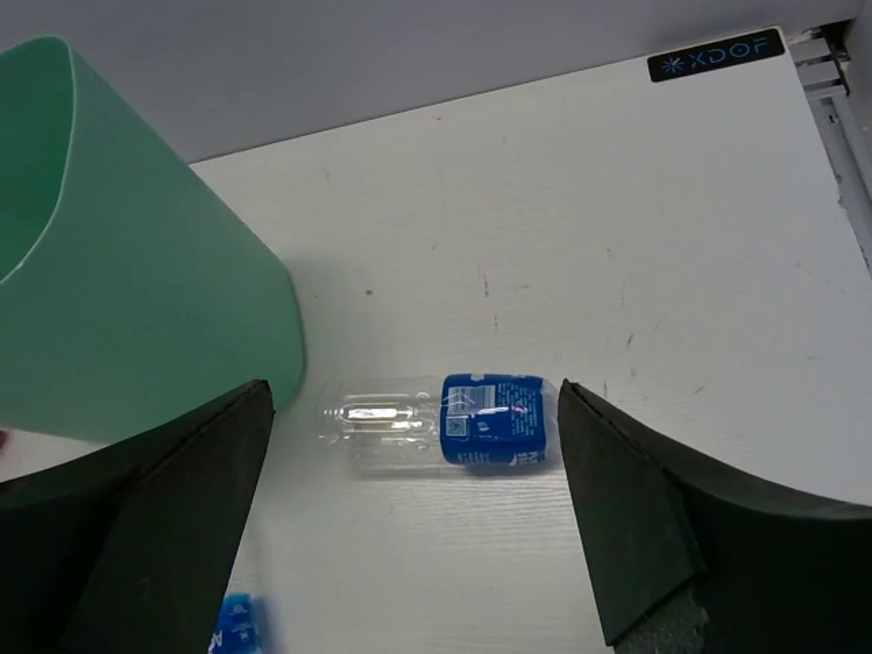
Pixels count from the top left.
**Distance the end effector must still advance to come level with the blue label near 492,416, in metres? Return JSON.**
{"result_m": 0.101}

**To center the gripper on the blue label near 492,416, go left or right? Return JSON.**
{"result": "right"}

